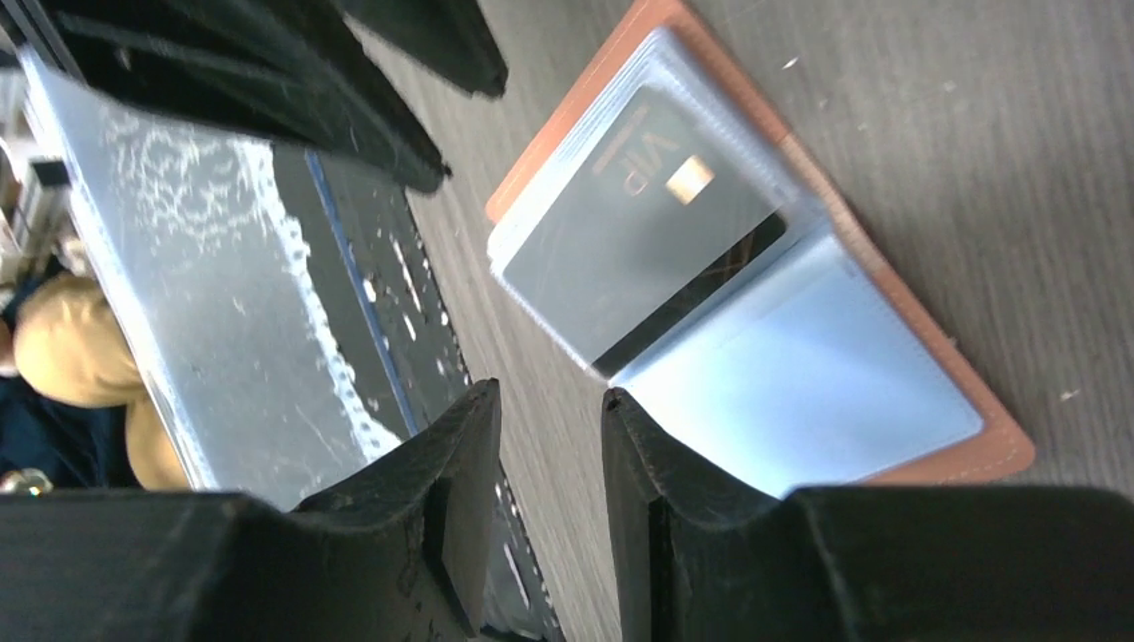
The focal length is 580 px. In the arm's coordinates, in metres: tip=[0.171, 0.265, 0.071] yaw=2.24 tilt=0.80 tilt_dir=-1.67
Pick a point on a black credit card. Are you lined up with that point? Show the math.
Black credit card: at (659, 221)
Going straight down, the gripper lands at: (644, 340)
Gap right in the picture ≈ 0.007 m
Gap up in the picture ≈ 0.041 m
Picture right, in the arm's axes = (cos(yaw), sin(yaw)) = (cos(2.24), sin(2.24)) = (-0.620, 0.784)
Picture up, in the arm's axes = (-sin(yaw), cos(yaw)) = (-0.784, -0.620)
Move = gap right * picture right + gap up * picture up = 0.007 * (-0.620, 0.784) + 0.041 * (-0.784, -0.620) = (-0.036, -0.020) m
Goal = tip + move = (0.171, 0.265) + (-0.036, -0.020) = (0.135, 0.245) m
Length of the move = sqrt((-0.036)^2 + (-0.020)^2) = 0.041 m
Lined up (within 0.02 m)? 0.041 >= 0.02, so no
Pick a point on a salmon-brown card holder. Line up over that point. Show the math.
Salmon-brown card holder: at (990, 455)
Going straight down, the gripper lands at: (644, 340)
Gap right in the picture ≈ 0.096 m
Gap up in the picture ≈ -0.009 m
Picture right, in the arm's axes = (cos(yaw), sin(yaw)) = (cos(2.24), sin(2.24)) = (-0.620, 0.784)
Picture up, in the arm's axes = (-sin(yaw), cos(yaw)) = (-0.784, -0.620)
Move = gap right * picture right + gap up * picture up = 0.096 * (-0.620, 0.784) + (-0.009) * (-0.784, -0.620) = (-0.052, 0.081) m
Goal = tip + move = (0.171, 0.265) + (-0.052, 0.081) = (0.119, 0.346) m
Length of the move = sqrt((-0.052)^2 + 0.081^2) = 0.096 m
Lined up already (within 0.02 m)? 0.096 >= 0.02, so no
